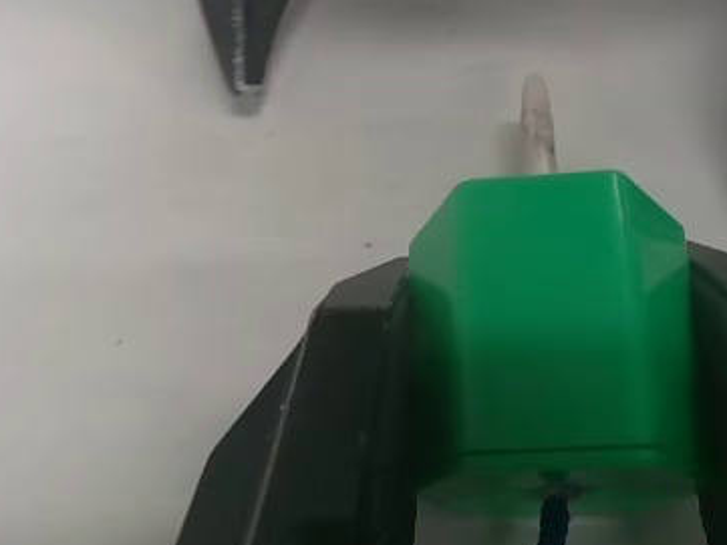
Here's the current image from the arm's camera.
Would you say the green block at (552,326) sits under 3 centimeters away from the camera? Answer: No.
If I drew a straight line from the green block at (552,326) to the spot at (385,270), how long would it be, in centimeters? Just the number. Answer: 2.2
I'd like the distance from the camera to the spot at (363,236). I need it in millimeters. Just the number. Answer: 106
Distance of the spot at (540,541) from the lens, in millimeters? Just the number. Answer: 84
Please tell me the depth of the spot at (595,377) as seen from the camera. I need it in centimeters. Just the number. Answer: 7.0
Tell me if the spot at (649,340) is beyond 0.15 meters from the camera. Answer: No.
